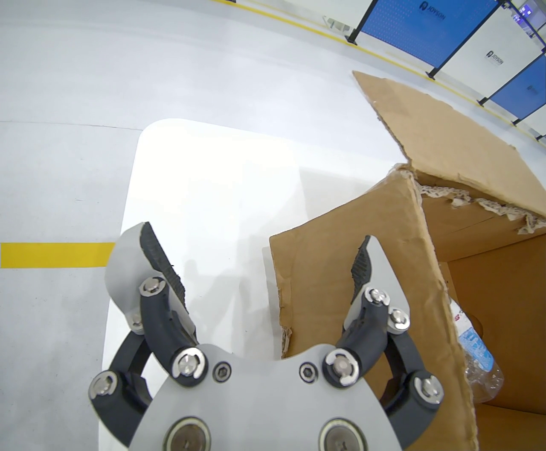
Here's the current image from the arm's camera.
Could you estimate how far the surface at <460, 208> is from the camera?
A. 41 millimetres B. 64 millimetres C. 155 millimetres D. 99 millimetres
C

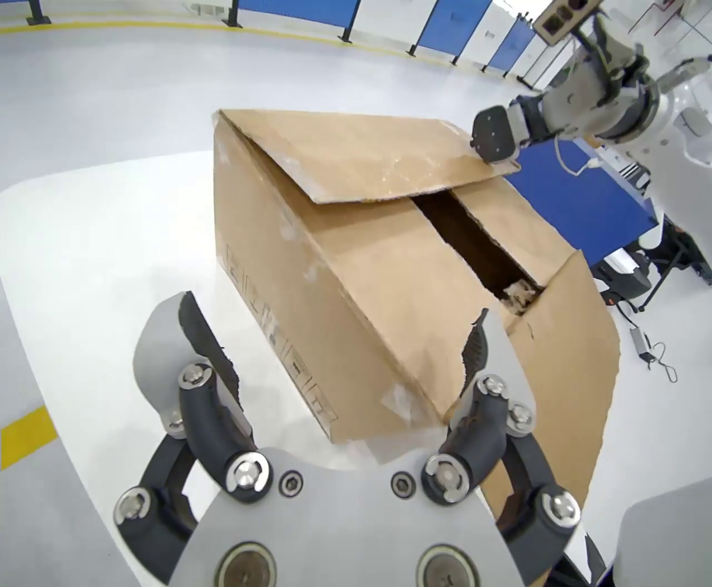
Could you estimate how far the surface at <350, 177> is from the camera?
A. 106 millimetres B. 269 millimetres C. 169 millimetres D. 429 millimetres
C

